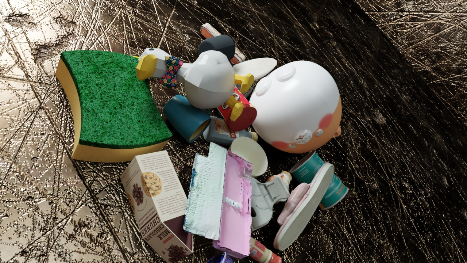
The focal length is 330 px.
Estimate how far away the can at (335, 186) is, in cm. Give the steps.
Edges: (300, 159), (338, 202)
Actual size parallel to the image plane ≈ 16.7 cm
Size in pixels = √((338 − 300)² + (202 − 159)²) = 57 px
Depth = focal length × actual size / size in pixels = 330 × 16.7 / 57 = 96.7 cm
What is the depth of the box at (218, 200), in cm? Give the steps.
Edges: (231, 151), (215, 248)
Actual size parallel to the image plane ≈ 20.7 cm
Size in pixels = √((231 − 215)² + (248 − 151)²) = 98 px
Depth = focal length × actual size / size in pixels = 330 × 20.7 / 98 = 69.7 cm
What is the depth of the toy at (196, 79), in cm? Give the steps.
Edges: (142, 53), (245, 92)
Actual size parallel to the image plane ≈ 26.4 cm
Size in pixels = √((245 − 142)² + (92 − 53)²) = 110 px
Depth = focal length × actual size / size in pixels = 330 × 26.4 / 110 = 79.2 cm
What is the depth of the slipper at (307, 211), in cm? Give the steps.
Edges: (325, 162), (276, 249)
Actual size parallel to the image plane ≈ 25.8 cm
Size in pixels = √((325 − 276)² + (249 − 162)²) = 100 px
Depth = focal length × actual size / size in pixels = 330 × 25.8 / 100 = 85.1 cm
